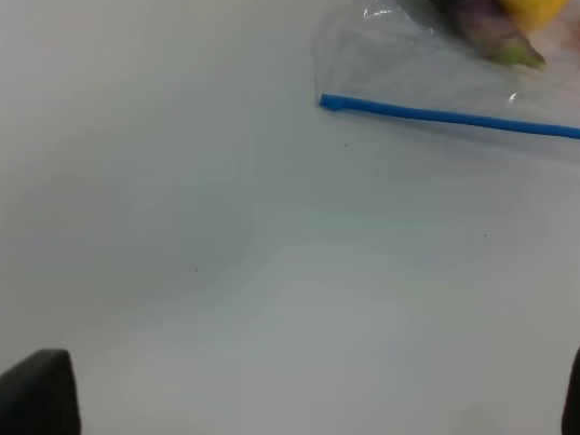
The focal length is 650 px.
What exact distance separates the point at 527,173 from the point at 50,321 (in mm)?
285

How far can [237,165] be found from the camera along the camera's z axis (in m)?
0.39

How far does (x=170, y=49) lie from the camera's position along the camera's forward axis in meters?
0.42

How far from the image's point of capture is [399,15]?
42.9 cm

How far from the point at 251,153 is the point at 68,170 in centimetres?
10.6

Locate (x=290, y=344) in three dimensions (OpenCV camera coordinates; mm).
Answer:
(0, 68, 350)

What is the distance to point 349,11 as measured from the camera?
0.43 m

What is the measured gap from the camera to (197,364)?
344 mm

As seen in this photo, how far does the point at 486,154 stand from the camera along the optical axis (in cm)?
39.8

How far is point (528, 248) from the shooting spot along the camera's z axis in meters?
0.38

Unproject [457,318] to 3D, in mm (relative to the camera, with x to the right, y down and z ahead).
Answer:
(92, 56, 359)

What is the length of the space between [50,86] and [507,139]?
27.9cm

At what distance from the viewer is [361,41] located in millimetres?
424

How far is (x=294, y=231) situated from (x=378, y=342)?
78mm

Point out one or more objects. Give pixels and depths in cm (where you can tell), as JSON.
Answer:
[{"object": "bag", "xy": [442, 73], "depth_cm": 40.3}, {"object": "zipper strip", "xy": [484, 122]}]
